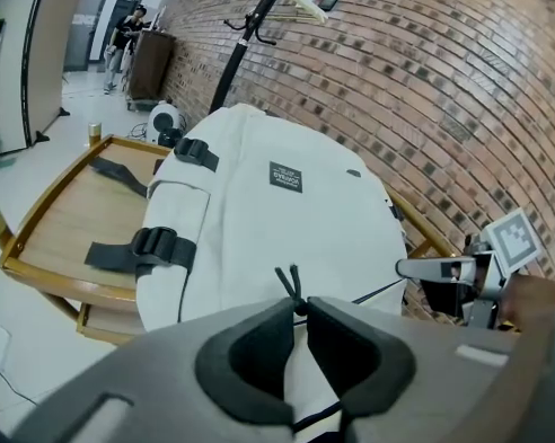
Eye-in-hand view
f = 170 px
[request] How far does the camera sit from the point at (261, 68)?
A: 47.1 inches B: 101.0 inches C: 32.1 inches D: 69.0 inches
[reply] C
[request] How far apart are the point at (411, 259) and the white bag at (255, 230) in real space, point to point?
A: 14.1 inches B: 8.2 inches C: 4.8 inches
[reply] B
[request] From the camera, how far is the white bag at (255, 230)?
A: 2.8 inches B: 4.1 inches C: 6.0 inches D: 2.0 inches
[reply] C
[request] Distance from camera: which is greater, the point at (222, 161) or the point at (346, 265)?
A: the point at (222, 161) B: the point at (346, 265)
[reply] A
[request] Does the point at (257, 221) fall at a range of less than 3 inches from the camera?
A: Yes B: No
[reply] B
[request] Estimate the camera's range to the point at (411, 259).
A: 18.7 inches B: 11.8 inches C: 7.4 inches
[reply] C
